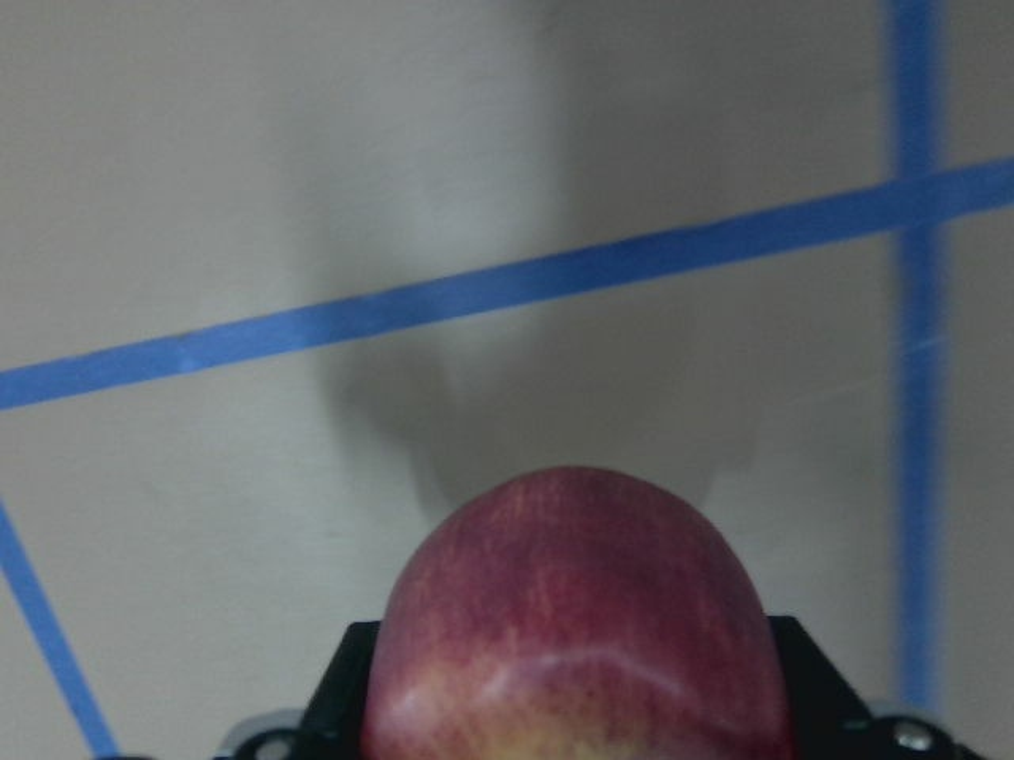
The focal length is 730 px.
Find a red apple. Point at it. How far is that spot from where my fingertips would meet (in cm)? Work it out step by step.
Where the fingertips would meet: pixel (568, 646), depth ≈ 16.0 cm
Red apple: pixel (579, 618), depth ≈ 11.5 cm
Forward = object depth - fingertip depth = 11.5 - 16.0 = -4.5 cm
Right of the fingertips ≈ -0.2 cm
Down from the fingertips ≈ -2.0 cm
Total distance = √(forward² + right² + down²) = √((-4.5)² + (-0.2)² + (-2.0)²) = 4.9 cm
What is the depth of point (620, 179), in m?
0.156
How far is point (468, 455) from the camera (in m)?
0.181
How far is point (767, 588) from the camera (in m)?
0.187
